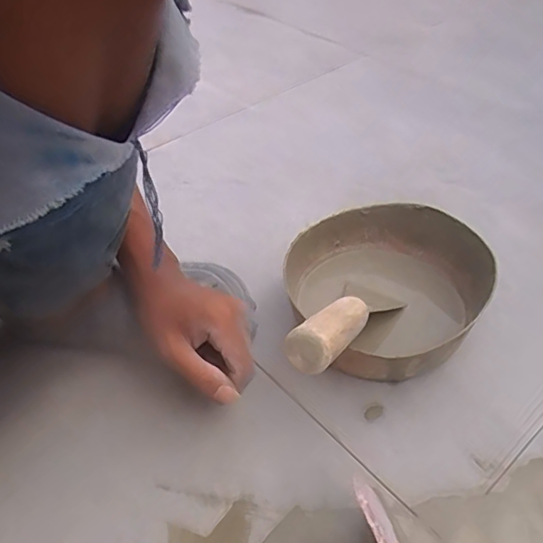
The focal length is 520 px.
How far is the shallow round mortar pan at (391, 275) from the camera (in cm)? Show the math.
Edges: (284, 281), (496, 281)
Actual size ≈ 20.4 cm
Size in the image = 496 - 284 = 212 px
Distance = focal length × actual size / size in the image = 520 × 20.4 / 212 = 50.0 cm
